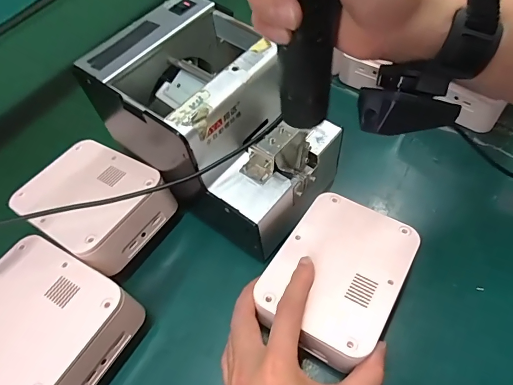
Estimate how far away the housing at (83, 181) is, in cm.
35.7
